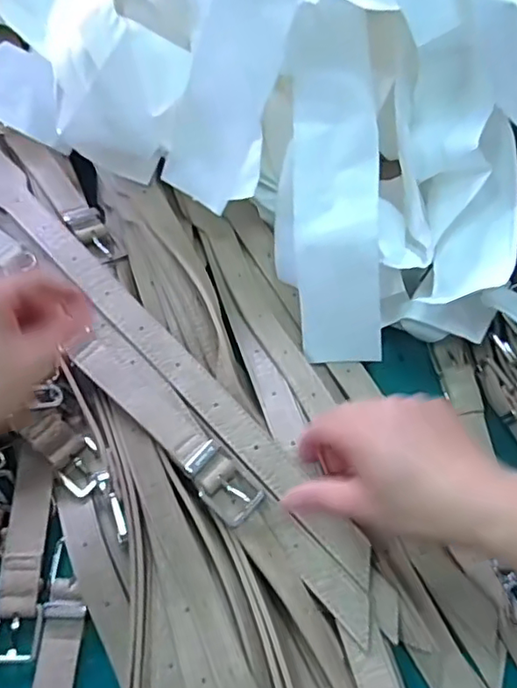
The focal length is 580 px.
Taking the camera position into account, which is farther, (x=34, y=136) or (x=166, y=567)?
(x=34, y=136)

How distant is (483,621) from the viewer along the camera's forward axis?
0.390 metres

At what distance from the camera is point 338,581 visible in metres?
0.375

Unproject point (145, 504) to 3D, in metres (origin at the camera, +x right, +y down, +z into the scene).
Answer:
(-0.073, 0.105, 0.386)

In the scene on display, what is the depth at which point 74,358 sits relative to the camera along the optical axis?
41.4 centimetres

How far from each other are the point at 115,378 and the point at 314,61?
25.6cm

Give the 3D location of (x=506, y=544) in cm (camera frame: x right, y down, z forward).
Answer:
(12.5, 10.2, 29.4)

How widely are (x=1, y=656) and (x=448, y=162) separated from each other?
437 mm

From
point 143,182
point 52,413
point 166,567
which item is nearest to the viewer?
point 166,567

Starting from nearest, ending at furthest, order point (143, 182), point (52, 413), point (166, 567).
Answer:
point (166, 567)
point (52, 413)
point (143, 182)

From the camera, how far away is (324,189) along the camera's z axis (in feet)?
1.354

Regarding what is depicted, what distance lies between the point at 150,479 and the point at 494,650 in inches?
9.95

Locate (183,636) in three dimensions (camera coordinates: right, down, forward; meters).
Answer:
(-0.046, 0.179, 0.362)

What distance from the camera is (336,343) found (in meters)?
0.452

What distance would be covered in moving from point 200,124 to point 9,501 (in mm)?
300

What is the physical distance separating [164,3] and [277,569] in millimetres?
430

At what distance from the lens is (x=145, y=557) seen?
37.7 centimetres

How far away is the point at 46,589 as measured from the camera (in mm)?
390

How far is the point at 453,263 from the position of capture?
1.338 ft

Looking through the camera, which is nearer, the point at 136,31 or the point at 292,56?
the point at 292,56

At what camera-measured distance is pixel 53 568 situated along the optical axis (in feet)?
1.304

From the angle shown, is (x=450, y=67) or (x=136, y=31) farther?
(x=136, y=31)

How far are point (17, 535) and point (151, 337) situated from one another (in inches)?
6.24
